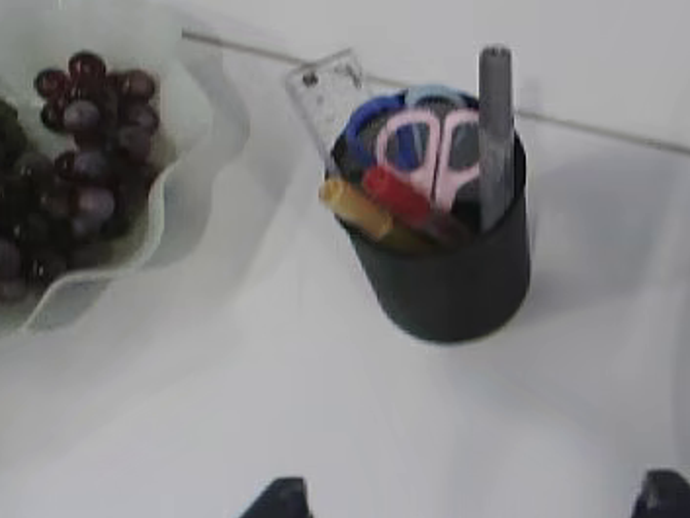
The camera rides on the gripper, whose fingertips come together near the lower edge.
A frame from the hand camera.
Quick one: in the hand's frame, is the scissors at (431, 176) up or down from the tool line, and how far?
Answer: 2 in down
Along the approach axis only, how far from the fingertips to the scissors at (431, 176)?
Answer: ~11 in
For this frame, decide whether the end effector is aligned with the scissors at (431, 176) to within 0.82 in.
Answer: no
